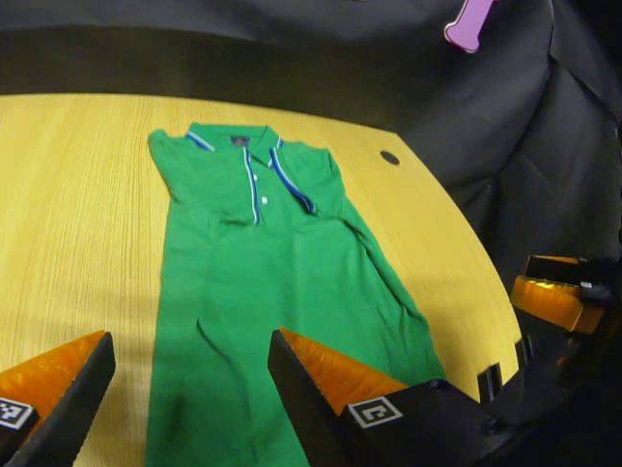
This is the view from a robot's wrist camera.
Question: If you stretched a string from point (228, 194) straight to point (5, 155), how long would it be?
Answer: about 343 mm

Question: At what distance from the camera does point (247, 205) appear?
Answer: about 397 mm

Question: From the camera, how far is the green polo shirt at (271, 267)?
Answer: about 342 mm

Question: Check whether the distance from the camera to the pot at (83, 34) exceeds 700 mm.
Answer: no pot in view

